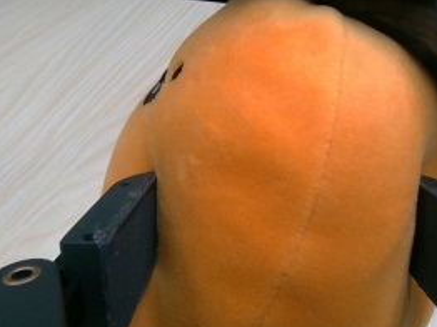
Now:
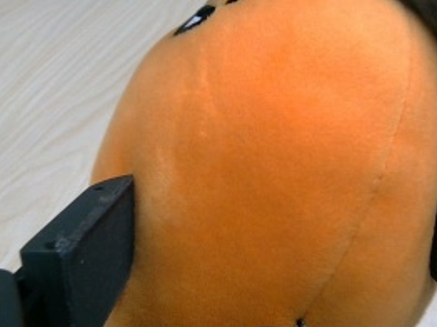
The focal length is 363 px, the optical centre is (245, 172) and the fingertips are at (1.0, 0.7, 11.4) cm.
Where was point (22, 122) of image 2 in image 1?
[58, 141]
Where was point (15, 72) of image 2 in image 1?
[50, 92]
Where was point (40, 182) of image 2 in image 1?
[75, 200]
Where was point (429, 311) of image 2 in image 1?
out of view
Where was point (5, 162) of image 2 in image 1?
[43, 180]
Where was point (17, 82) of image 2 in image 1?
[52, 102]
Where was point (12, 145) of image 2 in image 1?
[49, 164]
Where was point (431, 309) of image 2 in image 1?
[432, 326]
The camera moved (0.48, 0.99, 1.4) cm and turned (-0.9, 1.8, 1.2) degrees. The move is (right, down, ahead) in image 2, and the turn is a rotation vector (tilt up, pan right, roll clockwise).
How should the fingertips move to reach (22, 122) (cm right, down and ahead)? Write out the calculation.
Same point in image 1: (58, 141)
Lens distortion: small
With the camera's turn undone = (58, 141) rotated by (0.9, -1.8, -1.2) degrees = (42, 139)
Parallax in x = 42 - 22 = 20 px
Pixels from centre = 42 - 245 = -203 px
Depth = (focal length × move right - pixels from centre × move ahead) / parallax = (363 × 0.48 - (-203) × 1.4) / 20 = (174.24 - (-284.2)) / 20 = 458.44 / 20 = 22.9 cm
Right of the camera = (x - centre x) × depth / focal length = (22 - 245) × 22.9 / 363 = -14.1 cm
Down from the camera = (y - centre y) × depth / focal length = (122 - 172) × 22.9 / 363 = -3.2 cm
From the fingertips = (right, down, depth) - fingertips = (-14.1, -3.2, 22.9) - (1.0, 0.7, 11.4) = (-15.1, -3.9, 11.5) cm
Between the fingers? no
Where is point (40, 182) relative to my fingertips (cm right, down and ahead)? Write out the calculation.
Same point in image 1: (75, 200)
Lens distortion: small
With the camera's turn undone = (75, 200) rotated by (0.9, -1.8, -1.2) degrees = (62, 198)
Parallax in x = 62 - 40 = 22 px
Pixels from centre = 62 - 245 = -183 px
Depth = (focal length × move right - pixels from centre × move ahead) / parallax = (363 × 0.48 - (-183) × 1.4) / 22 = (174.24 - (-256.2)) / 22 = 430.44 / 22 = 19.6 cm
Right of the camera = (x - centre x) × depth / focal length = (40 - 245) × 19.6 / 363 = -11.1 cm
Down from the camera = (y - centre y) × depth / focal length = (182 - 172) × 19.6 / 363 = 0.5 cm
From the fingertips = (right, down, depth) - fingertips = (-11.1, 0.5, 19.6) - (1.0, 0.7, 11.4) = (-12.1, -0.2, 8.2) cm
Between the fingers? no
